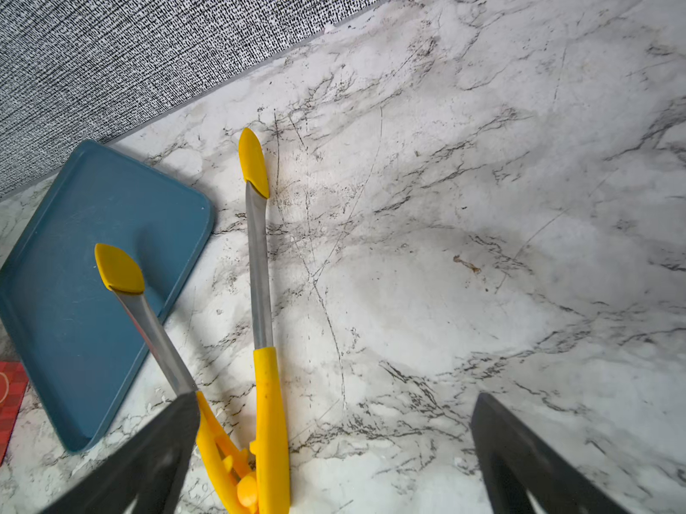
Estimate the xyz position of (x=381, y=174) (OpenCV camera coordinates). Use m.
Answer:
(0.032, -0.064, 0.240)

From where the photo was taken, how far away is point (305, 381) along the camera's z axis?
21.7 centimetres

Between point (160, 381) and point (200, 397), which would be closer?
point (200, 397)

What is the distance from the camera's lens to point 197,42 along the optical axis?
32.1 cm

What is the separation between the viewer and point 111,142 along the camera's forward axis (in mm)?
449

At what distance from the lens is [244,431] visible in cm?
22.5

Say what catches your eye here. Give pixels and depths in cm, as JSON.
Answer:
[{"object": "empty dark blue tray", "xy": [80, 267], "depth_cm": 36.7}]

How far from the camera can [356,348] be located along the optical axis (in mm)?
209

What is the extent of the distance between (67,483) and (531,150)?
493mm

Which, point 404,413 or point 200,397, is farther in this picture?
point 200,397

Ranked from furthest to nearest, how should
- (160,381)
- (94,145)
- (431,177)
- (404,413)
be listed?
(94,145) → (160,381) → (431,177) → (404,413)

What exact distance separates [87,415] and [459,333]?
1.206 ft

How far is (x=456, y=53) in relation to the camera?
0.246 metres

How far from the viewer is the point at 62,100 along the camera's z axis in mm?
388

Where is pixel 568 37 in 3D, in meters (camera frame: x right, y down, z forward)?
(0.166, -0.152, 0.214)

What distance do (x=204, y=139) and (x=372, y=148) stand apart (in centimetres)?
22.6

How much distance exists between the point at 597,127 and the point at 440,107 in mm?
104

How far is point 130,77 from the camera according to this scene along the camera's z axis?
0.358 m
